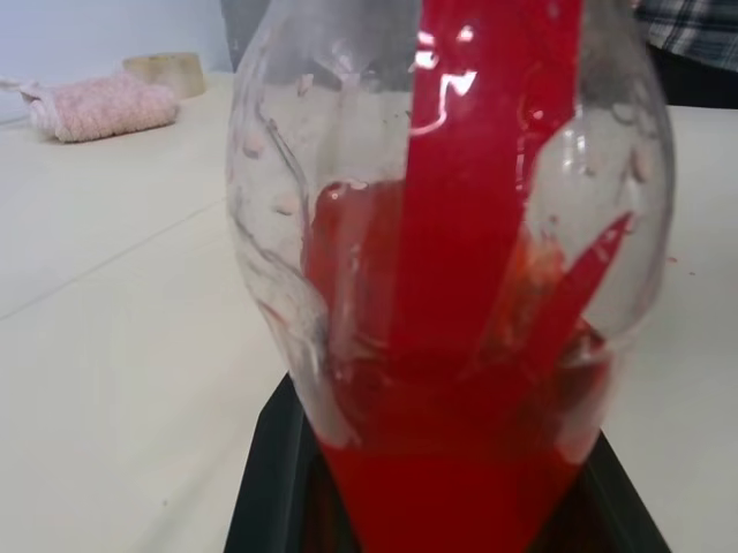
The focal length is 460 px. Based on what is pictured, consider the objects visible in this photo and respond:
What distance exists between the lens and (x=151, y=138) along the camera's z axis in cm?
44.8

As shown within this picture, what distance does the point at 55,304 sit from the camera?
0.716 feet

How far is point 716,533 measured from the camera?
12.0cm

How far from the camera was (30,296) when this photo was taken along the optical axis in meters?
0.23

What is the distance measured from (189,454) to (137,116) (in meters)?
0.43

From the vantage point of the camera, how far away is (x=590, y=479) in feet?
0.21

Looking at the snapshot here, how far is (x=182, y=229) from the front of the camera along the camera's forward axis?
0.917 feet

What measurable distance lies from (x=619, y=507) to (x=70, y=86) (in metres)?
0.59

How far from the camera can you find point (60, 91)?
455 millimetres

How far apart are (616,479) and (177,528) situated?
0.12m

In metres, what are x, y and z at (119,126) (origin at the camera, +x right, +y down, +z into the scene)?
(-0.256, -0.155, 0.454)

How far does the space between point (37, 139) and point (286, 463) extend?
540mm

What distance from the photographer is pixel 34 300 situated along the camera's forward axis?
0.729 ft

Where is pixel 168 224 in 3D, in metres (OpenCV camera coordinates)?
(-0.129, -0.035, 0.288)

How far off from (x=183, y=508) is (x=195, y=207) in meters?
0.22

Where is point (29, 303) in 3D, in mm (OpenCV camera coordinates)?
(-168, 12, 220)

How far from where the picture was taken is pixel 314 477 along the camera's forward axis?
0.201ft
